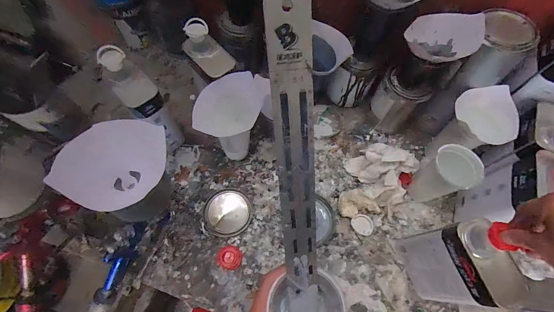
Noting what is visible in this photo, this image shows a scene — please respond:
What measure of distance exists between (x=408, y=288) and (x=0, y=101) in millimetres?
763

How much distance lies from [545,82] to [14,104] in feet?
3.01

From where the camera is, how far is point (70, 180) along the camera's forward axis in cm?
29.9

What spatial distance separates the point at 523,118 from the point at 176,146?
0.71 metres

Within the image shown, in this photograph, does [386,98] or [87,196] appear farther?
[386,98]

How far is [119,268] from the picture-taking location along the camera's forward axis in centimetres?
48.3

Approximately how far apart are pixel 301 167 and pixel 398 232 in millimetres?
438

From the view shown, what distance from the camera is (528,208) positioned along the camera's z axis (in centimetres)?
31.3

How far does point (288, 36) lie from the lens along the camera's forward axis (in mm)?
187

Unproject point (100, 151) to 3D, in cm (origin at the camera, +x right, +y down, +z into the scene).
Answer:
(-22.1, -0.6, 34.0)

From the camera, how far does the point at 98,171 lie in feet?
1.11

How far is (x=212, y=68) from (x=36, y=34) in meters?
0.35

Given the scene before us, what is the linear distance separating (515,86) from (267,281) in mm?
597

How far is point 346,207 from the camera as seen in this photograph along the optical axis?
54.4 centimetres

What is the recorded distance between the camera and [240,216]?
0.56 meters

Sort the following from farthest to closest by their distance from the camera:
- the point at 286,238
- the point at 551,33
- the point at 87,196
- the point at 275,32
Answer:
1. the point at 551,33
2. the point at 87,196
3. the point at 286,238
4. the point at 275,32

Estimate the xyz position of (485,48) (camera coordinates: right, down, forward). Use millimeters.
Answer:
(361, -186, 470)

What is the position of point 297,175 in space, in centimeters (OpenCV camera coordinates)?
(1.8, 1.7, 23.3)

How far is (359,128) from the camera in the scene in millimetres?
682

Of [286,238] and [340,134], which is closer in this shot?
[286,238]

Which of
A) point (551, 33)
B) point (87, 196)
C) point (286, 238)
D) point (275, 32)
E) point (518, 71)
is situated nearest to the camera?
point (275, 32)

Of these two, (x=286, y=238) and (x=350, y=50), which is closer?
(x=286, y=238)

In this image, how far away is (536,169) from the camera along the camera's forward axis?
1.422 ft
